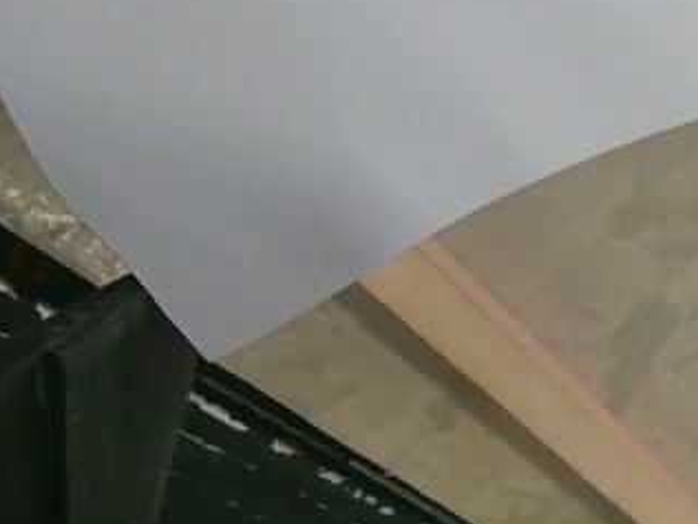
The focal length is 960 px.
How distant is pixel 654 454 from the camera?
34.0cm

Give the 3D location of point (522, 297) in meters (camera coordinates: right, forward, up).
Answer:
(0.051, 0.278, -0.010)

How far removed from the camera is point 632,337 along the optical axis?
30.7 centimetres

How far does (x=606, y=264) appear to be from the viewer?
0.29 metres

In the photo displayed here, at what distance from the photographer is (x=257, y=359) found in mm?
253

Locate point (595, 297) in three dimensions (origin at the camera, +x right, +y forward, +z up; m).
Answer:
(0.076, 0.291, -0.011)

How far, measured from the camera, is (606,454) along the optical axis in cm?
30.1

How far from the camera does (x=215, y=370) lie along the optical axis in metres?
0.25

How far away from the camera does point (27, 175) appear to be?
0.685ft

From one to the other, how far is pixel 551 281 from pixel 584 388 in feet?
0.14

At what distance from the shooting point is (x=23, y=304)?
22.0cm

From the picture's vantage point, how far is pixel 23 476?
0.10 meters

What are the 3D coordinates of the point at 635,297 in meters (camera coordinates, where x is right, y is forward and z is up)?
(0.091, 0.298, -0.011)
